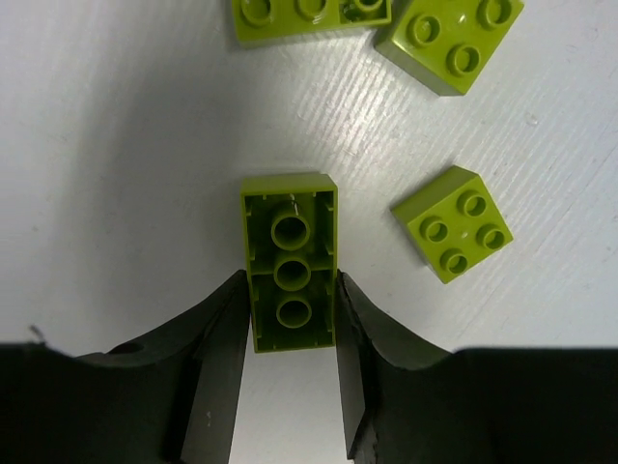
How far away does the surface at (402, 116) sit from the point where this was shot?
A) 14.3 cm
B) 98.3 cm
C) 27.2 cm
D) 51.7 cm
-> A
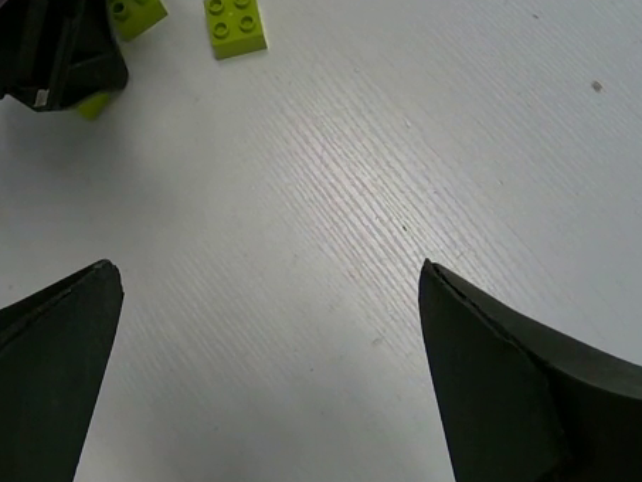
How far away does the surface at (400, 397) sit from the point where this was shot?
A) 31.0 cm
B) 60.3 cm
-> A
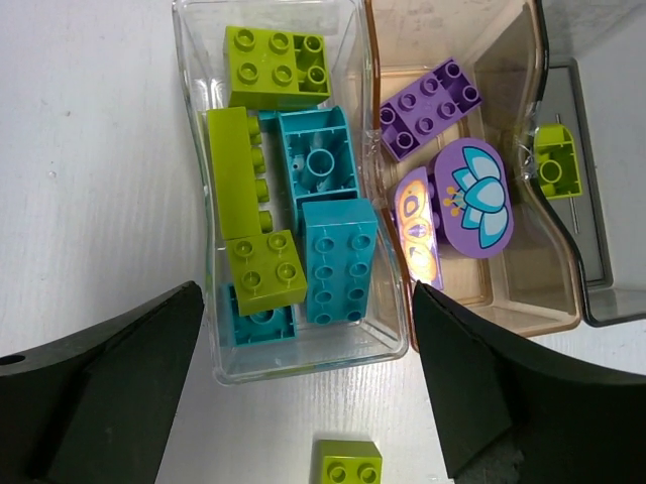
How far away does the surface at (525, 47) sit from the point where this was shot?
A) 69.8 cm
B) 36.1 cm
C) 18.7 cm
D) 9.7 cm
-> C
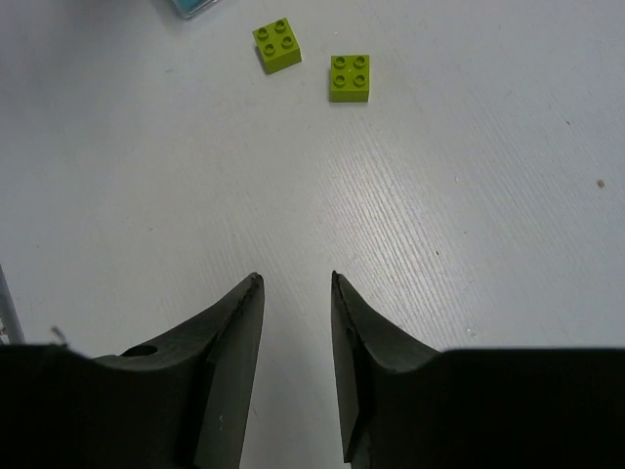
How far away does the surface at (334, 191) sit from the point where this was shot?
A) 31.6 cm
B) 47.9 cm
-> A
